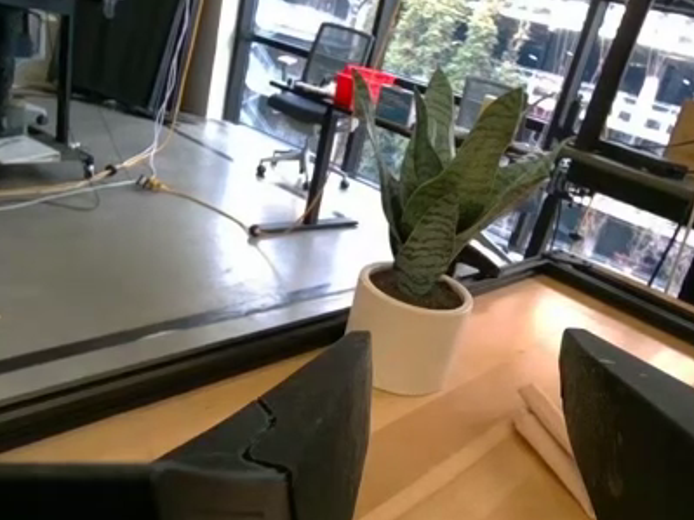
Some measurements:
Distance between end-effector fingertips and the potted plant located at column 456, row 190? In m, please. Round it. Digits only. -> 0.31
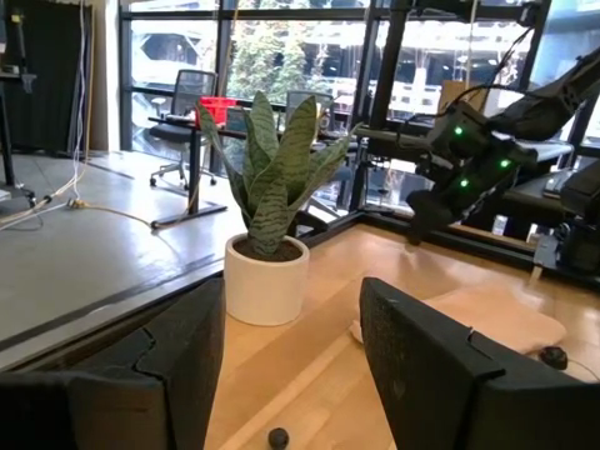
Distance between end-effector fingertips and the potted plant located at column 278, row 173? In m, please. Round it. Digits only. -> 0.30
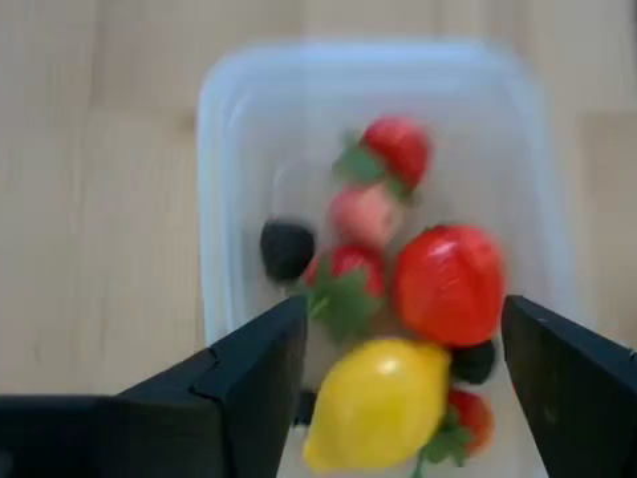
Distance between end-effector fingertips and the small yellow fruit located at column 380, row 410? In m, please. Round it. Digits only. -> 0.05
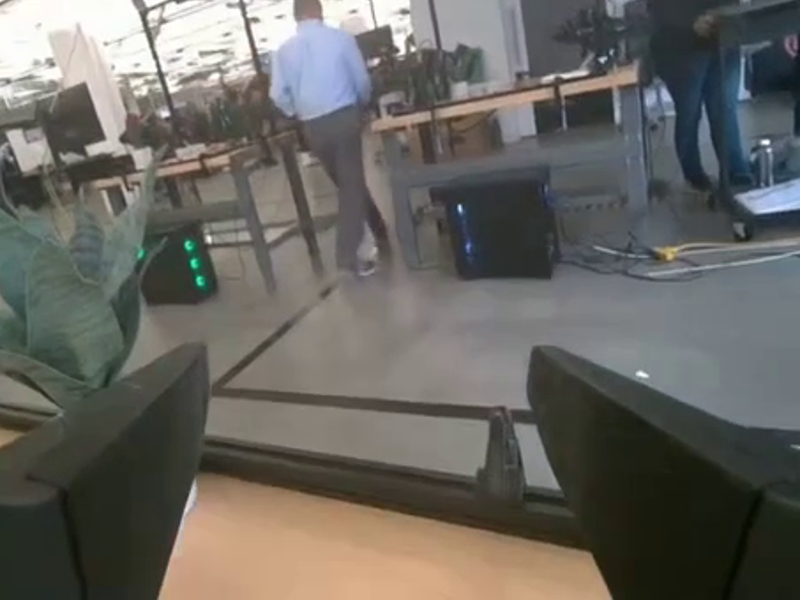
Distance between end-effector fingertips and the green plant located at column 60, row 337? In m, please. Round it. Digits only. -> 0.25
